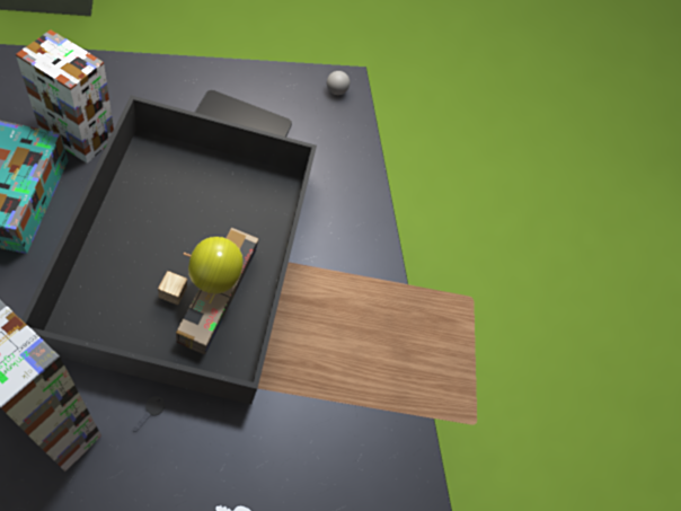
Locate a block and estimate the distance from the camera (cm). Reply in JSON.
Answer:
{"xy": [173, 288], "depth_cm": 83.3}

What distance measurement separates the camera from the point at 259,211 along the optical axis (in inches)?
37.68

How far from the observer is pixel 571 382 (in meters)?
1.753

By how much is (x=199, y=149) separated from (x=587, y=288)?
54.96 inches

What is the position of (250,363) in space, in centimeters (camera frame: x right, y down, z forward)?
(-12.5, 14.9, 83.8)

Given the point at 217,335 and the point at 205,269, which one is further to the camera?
the point at 217,335

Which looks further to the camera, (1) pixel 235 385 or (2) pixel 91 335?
(2) pixel 91 335

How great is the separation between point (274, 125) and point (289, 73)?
138 mm

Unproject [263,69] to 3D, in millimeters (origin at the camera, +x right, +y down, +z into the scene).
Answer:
(-144, -345, 1108)

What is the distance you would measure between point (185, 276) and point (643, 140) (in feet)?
6.637

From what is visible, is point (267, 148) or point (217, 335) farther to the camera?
point (267, 148)

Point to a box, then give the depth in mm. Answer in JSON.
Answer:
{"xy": [213, 304], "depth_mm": 826}

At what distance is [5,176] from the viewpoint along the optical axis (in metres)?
0.817

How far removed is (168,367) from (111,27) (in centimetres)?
166.7

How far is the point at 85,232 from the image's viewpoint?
0.858m

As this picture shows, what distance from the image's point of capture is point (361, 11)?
2.321m

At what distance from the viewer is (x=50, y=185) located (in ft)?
2.866

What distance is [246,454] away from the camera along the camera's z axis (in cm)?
78.4

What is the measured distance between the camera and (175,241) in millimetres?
899
